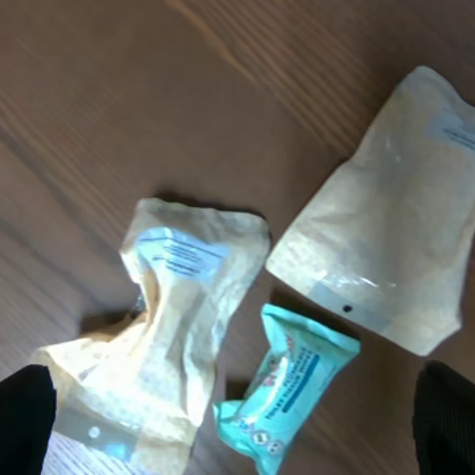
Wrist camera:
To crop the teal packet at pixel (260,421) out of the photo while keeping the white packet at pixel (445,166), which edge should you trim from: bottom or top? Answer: Bottom
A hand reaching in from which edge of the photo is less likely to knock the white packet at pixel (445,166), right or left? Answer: Left
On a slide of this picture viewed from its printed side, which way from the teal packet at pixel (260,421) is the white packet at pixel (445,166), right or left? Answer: Right
